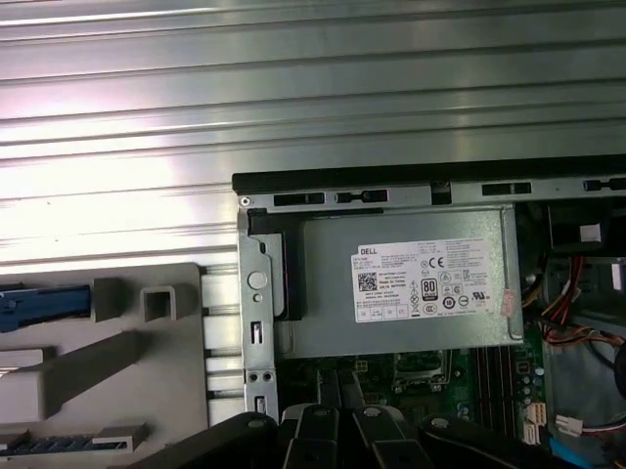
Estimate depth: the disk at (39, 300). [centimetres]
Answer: about 26.9cm
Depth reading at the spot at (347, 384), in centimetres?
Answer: about 14.2cm
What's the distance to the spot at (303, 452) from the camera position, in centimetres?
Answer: about 8.8cm
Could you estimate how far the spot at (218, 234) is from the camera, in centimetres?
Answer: about 37.5cm
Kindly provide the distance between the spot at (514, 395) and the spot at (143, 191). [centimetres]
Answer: about 39.7cm
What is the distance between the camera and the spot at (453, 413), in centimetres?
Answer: about 34.8cm
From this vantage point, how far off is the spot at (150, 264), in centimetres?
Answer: about 37.3cm
